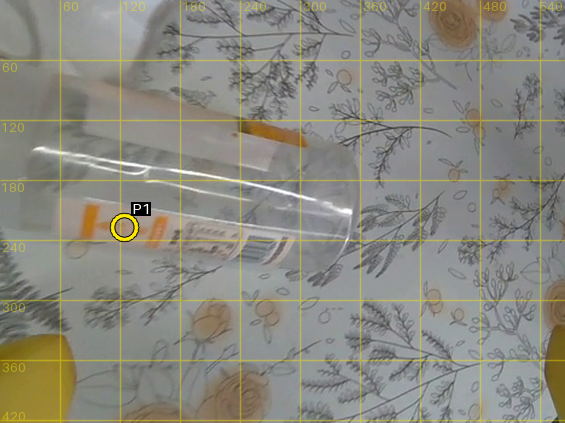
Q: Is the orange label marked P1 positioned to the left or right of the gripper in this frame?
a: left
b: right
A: a: left
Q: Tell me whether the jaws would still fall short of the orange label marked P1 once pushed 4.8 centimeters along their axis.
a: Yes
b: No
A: a: Yes
